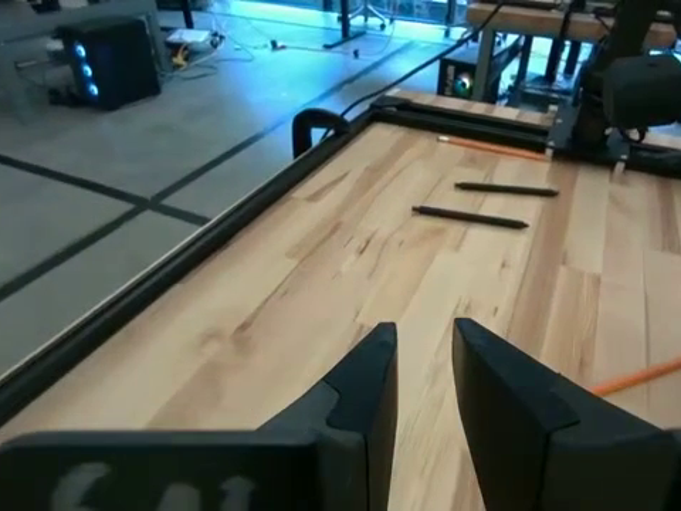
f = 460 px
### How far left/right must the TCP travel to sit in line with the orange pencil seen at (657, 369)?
Right 9.0in

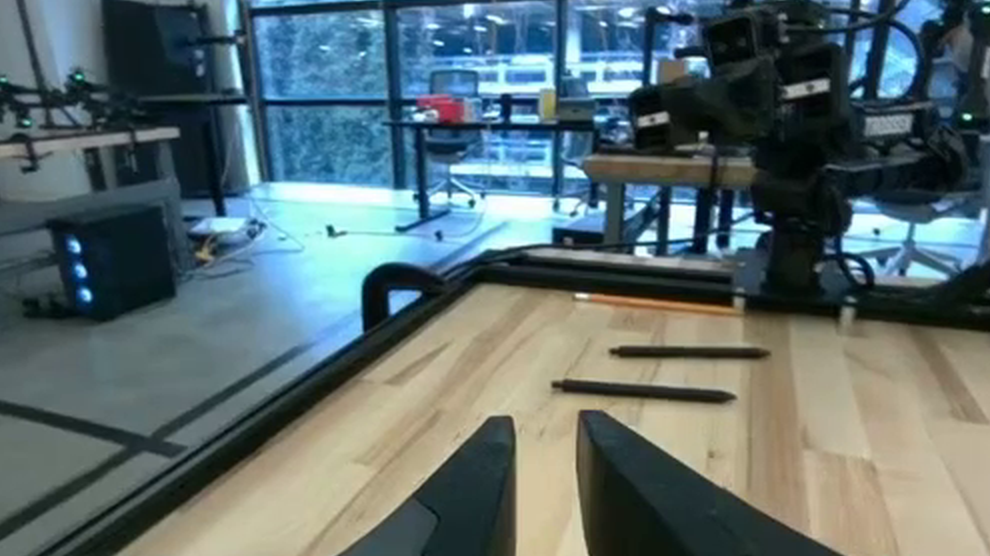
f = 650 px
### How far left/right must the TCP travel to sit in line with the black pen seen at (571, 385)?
Right 2.4in

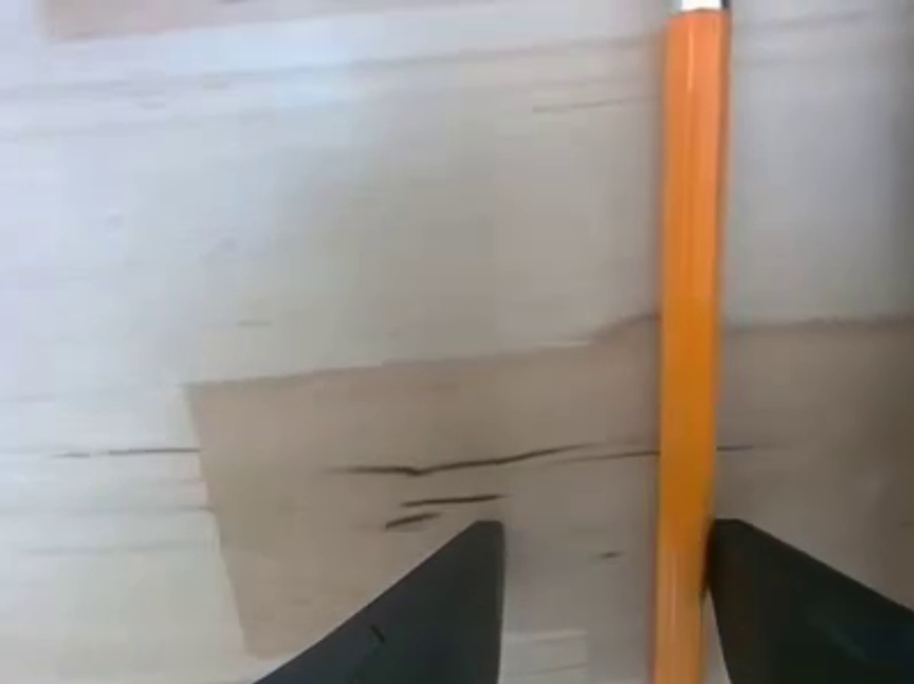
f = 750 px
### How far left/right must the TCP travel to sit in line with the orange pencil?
Right 0.3in

